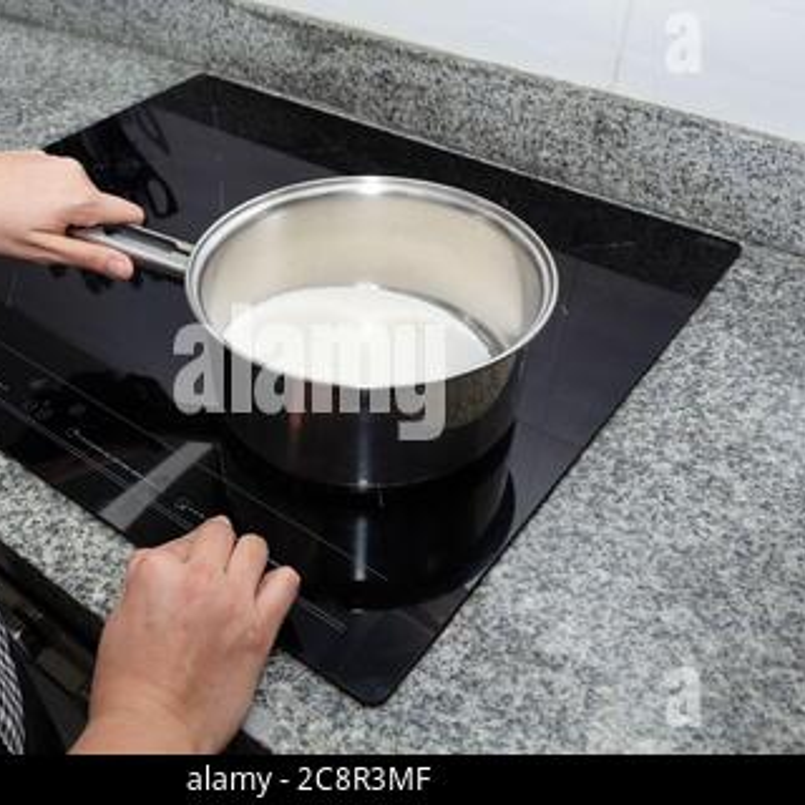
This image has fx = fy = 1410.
<question>How far is the white liquid in pan at pixel column 355, row 338 from me, looking through this camera (inches)? Roughly is fine. Digits only.</question>
<answer>31</answer>
<question>What's the range from the camera to the stainless steel saucepan at pixel column 383, row 257 (inches)? Roughly is fine. Digits only.</question>
<answer>33</answer>
<question>Report the depth value at the saucepan rim at pixel column 376, row 189. Give it in inches. Roughly is fine. Digits only.</question>
<answer>32</answer>
<question>Camera-to-spot at column 650, row 401 range (inches)? Roughly is fine. Digits only.</question>
<answer>30</answer>
<question>What distance separates the spot at column 398, row 557 from the camera (inches)? Roughly is fine. Digits only.</question>
<answer>27</answer>
